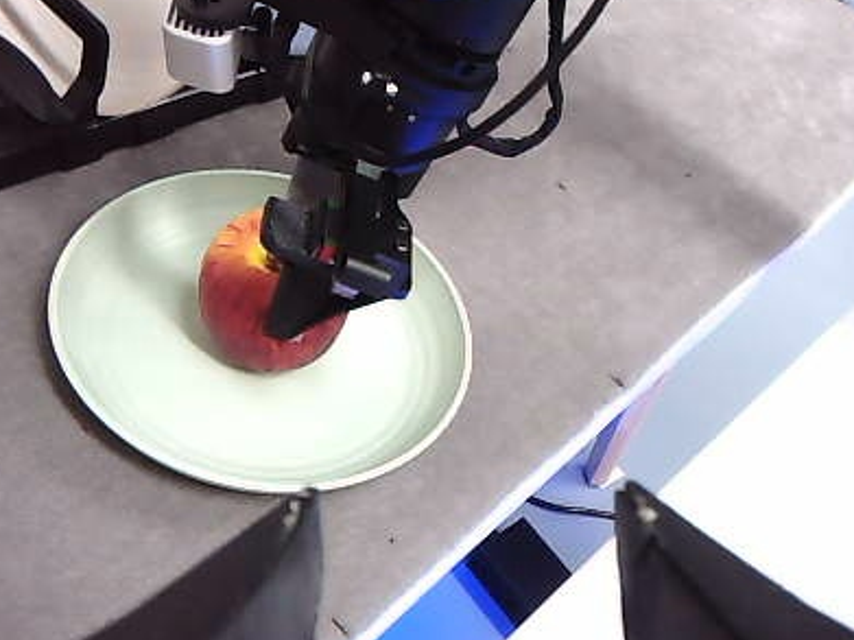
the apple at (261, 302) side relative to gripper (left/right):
left
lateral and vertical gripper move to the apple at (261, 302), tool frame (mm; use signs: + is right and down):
[-92, 75]
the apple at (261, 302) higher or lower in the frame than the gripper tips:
higher
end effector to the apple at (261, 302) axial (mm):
297
